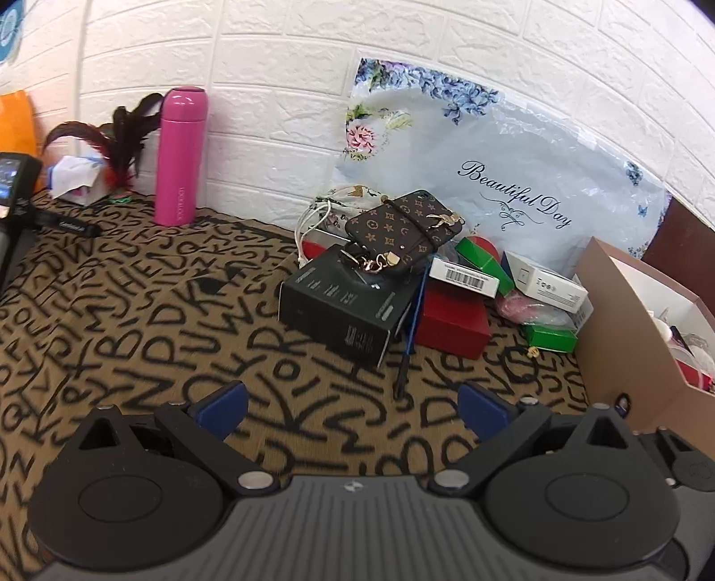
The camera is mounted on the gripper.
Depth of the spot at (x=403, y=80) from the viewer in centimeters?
32.0 cm

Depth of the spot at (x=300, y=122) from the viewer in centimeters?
38.7 cm

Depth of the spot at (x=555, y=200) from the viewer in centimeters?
36.0 cm

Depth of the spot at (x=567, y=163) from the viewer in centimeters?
32.7 cm

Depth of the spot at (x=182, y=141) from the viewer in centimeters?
35.1 cm

